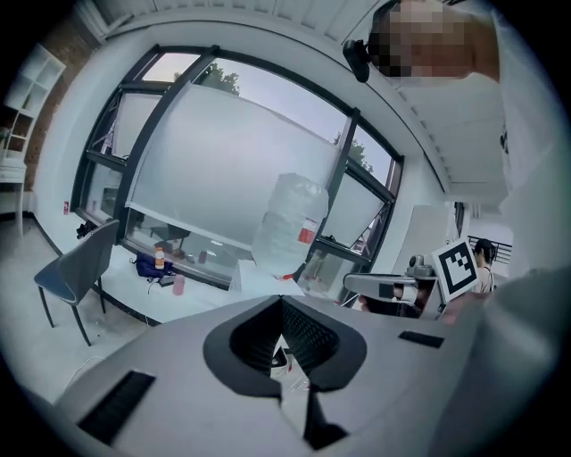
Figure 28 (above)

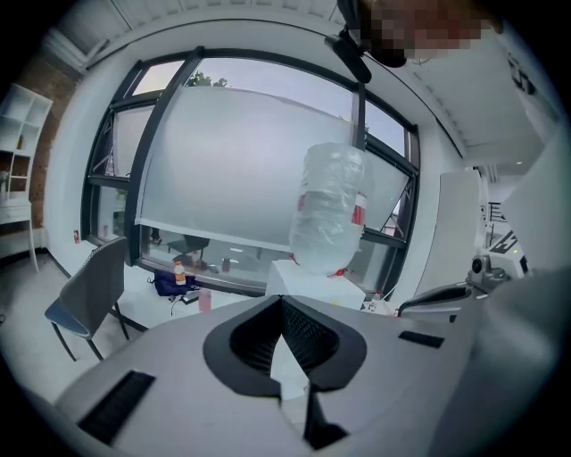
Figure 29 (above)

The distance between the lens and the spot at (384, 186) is 116.1 centimetres.
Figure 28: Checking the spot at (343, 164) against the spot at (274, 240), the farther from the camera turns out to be the spot at (343, 164).
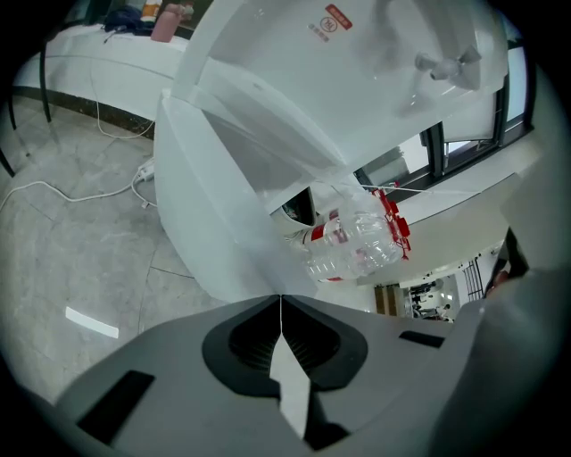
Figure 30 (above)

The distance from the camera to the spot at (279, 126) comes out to 12.8 centimetres.
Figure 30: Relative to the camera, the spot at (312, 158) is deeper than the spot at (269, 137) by 2.8 centimetres.
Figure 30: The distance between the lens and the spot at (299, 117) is 14.0 centimetres.
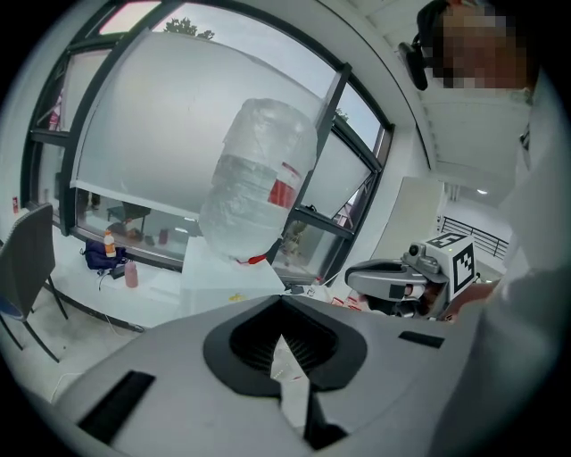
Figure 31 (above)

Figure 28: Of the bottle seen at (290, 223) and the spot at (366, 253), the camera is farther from the spot at (366, 253).
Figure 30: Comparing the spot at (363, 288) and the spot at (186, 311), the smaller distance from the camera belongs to the spot at (186, 311).
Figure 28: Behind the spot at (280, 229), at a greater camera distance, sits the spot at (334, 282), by 103.6 centimetres.
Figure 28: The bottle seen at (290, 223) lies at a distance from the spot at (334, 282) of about 138.4 centimetres.
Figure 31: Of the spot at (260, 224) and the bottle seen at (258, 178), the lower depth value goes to the bottle seen at (258, 178).
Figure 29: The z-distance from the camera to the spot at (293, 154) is 93.5 centimetres.
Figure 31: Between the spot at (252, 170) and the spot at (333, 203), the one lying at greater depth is the spot at (333, 203).
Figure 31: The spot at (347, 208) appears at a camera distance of 149.3 centimetres.
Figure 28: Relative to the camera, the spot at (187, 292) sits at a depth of 81.5 centimetres.
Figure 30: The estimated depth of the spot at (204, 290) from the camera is 37.7 centimetres.
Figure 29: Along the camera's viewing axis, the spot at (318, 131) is 93.5 centimetres out.
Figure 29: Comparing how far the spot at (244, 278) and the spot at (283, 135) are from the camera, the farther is the spot at (244, 278).
